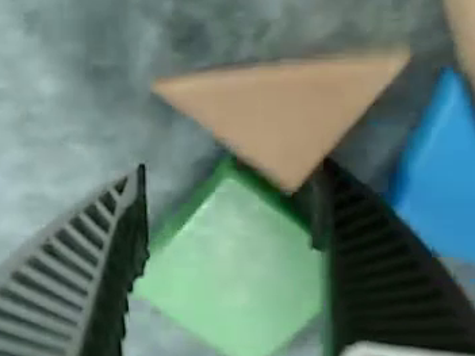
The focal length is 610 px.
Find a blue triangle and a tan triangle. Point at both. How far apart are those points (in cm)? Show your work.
Blue triangle: at (454, 186), depth ≈ 11.7 cm
Tan triangle: at (284, 107), depth ≈ 11.2 cm
Offset in the image plane ≈ 3.6 cm
Depth offset = 11.7 - 11.2 = 0.5 cm
Straight-line distance = √(offset in the image plane² + depth offset²) = √(3.6² + 0.5²) = 3.6 cm
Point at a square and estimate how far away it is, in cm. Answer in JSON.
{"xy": [236, 268], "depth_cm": 12.3}
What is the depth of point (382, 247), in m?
0.099
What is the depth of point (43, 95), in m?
0.120
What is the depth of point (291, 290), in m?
0.126
